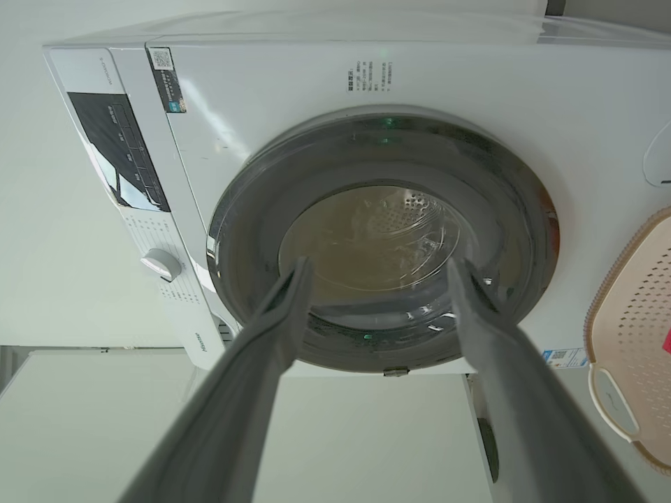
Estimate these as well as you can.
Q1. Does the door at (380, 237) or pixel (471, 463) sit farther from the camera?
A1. pixel (471, 463)

